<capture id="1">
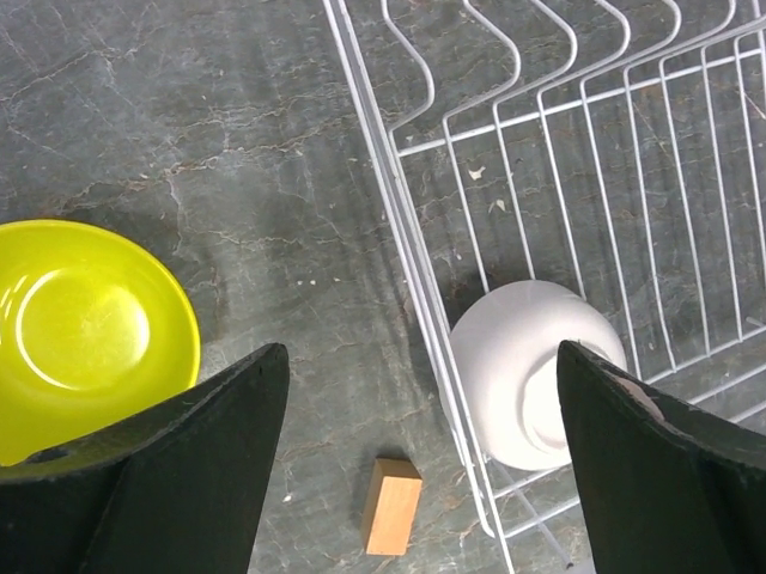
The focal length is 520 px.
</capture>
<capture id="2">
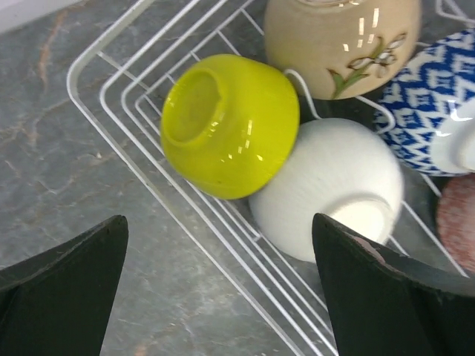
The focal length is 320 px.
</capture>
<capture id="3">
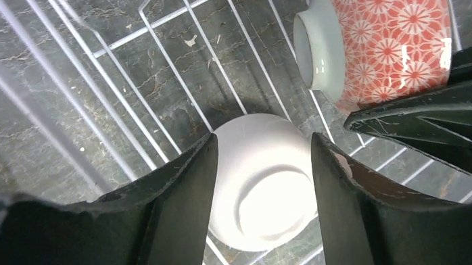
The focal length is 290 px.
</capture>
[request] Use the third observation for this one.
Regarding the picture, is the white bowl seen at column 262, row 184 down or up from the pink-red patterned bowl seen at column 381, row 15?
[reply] down
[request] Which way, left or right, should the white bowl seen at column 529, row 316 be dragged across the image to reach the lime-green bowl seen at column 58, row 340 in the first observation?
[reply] left
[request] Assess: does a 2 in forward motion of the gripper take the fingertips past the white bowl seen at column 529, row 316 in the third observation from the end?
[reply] no
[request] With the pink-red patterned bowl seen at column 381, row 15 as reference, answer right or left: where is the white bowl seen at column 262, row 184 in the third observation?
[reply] left
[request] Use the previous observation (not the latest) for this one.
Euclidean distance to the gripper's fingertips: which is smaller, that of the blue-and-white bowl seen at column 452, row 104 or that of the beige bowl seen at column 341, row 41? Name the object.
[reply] beige bowl
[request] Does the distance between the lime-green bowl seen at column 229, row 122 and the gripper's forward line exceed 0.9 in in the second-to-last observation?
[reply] no
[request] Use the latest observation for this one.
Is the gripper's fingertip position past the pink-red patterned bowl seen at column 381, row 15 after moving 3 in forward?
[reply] yes
